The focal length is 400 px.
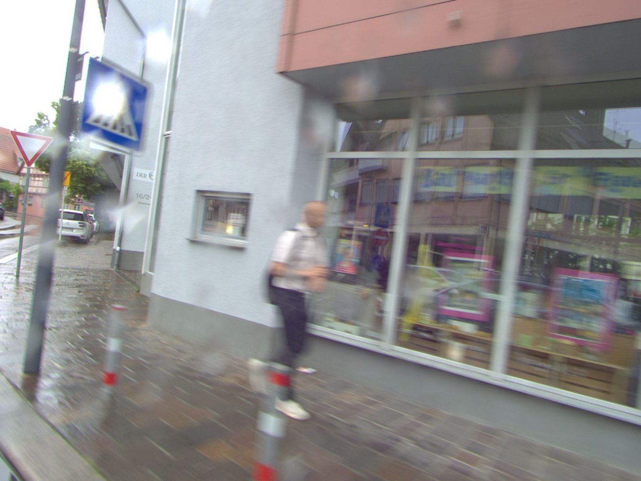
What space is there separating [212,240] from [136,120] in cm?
179

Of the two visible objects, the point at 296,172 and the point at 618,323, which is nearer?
the point at 618,323

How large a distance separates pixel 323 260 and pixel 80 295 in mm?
6198

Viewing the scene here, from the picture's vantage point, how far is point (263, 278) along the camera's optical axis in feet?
13.6

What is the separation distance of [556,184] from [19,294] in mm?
8555

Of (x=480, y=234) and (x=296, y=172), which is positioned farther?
(x=480, y=234)

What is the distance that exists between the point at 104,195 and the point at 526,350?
3890 cm

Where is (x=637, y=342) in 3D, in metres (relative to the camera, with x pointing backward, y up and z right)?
(-3.71, -0.90, 2.91)

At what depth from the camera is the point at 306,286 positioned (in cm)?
353

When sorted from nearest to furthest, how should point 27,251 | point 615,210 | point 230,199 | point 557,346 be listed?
point 615,210 → point 557,346 → point 230,199 → point 27,251

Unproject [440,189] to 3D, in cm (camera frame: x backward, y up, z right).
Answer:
(-435, 53, 130)

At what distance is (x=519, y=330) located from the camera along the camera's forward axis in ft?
13.8

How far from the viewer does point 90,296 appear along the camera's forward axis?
7702mm

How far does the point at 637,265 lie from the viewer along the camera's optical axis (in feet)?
11.5

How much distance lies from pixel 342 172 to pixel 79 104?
318cm

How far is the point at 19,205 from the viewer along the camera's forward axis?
54707 mm

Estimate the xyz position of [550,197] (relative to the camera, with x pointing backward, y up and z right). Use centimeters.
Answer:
(-387, 39, 219)

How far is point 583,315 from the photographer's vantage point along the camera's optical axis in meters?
3.91

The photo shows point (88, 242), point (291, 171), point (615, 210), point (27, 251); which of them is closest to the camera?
point (615, 210)

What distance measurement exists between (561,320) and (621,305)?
1.73 ft

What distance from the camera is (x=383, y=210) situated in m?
13.2

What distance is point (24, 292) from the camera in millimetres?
7280

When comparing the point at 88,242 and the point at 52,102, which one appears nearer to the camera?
the point at 52,102
